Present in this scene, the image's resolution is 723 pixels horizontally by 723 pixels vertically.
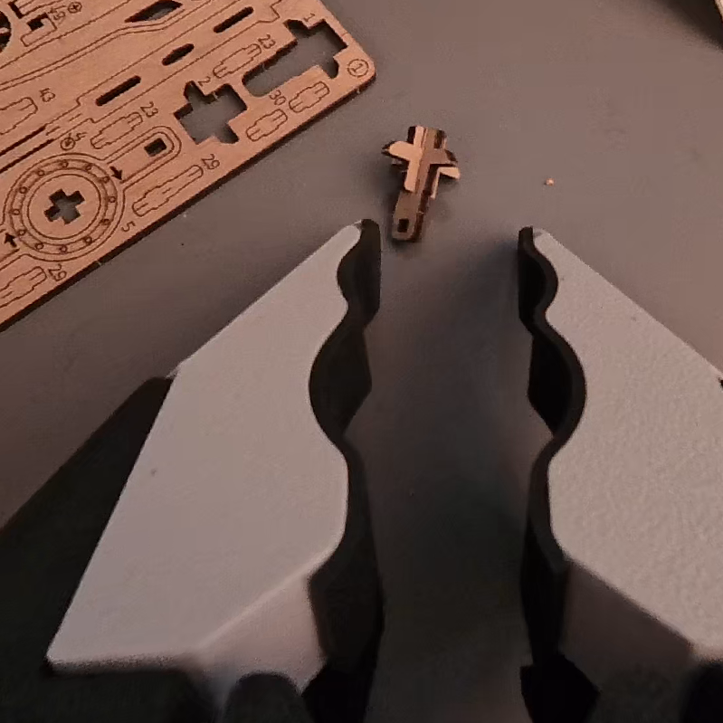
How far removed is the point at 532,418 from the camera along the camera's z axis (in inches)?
5.72

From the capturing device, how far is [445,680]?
13.7cm

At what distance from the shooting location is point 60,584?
3.00 inches

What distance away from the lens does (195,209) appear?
0.164 metres

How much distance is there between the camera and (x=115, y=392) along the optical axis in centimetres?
15.7

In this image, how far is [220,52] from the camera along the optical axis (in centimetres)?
17.0

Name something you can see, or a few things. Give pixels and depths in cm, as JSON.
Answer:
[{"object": "small cross-shaped wooden assembly", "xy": [419, 176], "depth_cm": 15.0}]

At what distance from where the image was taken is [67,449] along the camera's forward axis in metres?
0.156
